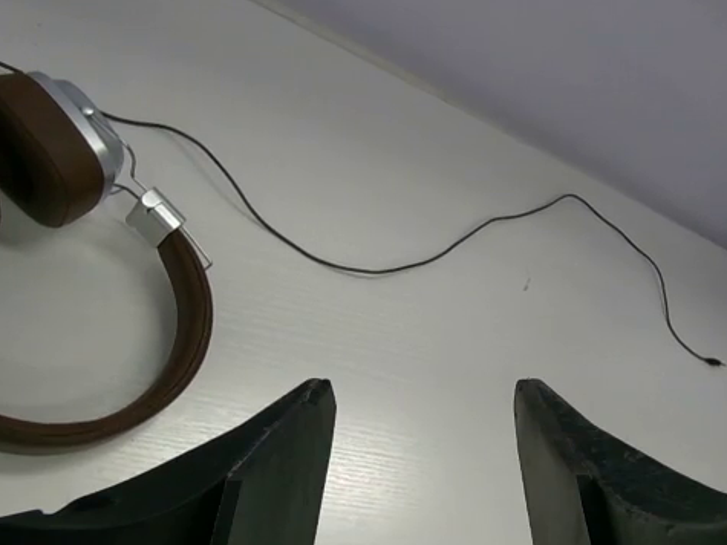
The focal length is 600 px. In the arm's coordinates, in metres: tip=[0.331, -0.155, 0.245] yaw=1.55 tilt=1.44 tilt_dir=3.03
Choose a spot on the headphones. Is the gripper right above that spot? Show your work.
Headphones: pixel (31, 138)
Where the gripper would land: (180, 537)
Error right in the picture ≈ -0.120 m
Error up in the picture ≈ 0.154 m
Picture right, in the arm's axes = (cos(yaw), sin(yaw)) = (cos(1.55), sin(1.55)) = (0.021, 1.000)
Picture up, in the arm's axes = (-sin(yaw), cos(yaw)) = (-1.000, 0.021)
Move = error right * picture right + error up * picture up = -0.120 * (0.021, 1.000) + 0.154 * (-1.000, 0.021) = (-0.157, -0.117) m
Goal = tip + move = (0.331, -0.155) + (-0.157, -0.117) = (0.174, -0.272) m
Distance to move = sqrt((-0.157)^2 + (-0.117)^2) = 0.196 m
Lined up (within 0.02 m)? 0.196 >= 0.02, so no
